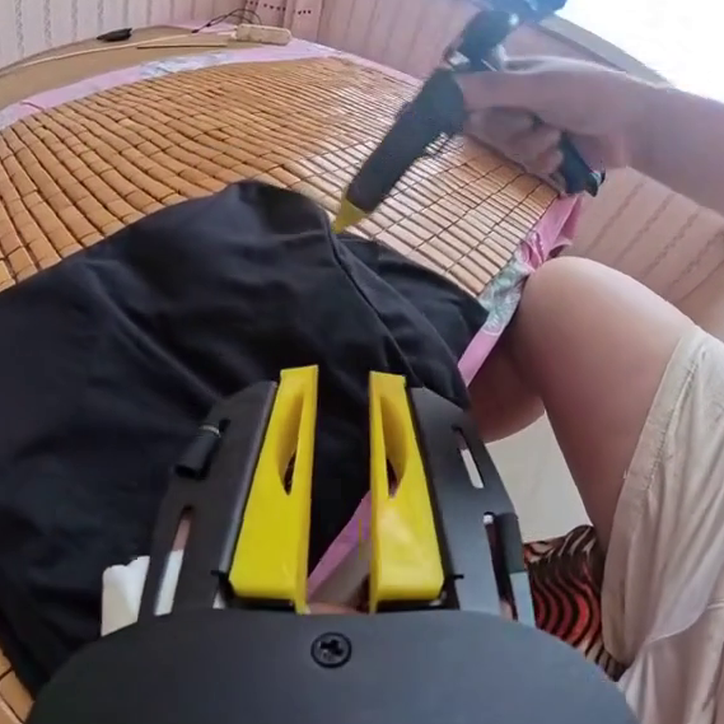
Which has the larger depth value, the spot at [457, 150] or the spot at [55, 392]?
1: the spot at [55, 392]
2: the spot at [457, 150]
2
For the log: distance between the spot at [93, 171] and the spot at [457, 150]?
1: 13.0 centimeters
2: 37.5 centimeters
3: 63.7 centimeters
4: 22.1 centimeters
3
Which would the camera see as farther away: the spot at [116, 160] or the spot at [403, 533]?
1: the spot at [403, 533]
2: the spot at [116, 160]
2
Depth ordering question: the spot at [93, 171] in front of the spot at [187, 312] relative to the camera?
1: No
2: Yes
1
